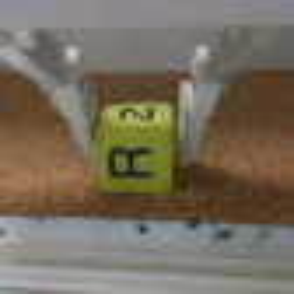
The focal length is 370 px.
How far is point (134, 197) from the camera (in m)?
0.171
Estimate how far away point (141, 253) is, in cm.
14.9
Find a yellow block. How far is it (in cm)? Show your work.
Pixel: (138, 155)
Endpoints: (96, 147), (173, 147)
Span in the image = 173 - 96 = 77 px
Physical span: about 3.5 cm
Distance from the camera = focal length * physical span / span in the image = 370 * 3.5 / 77 = 16.8 cm
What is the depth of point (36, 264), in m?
0.147
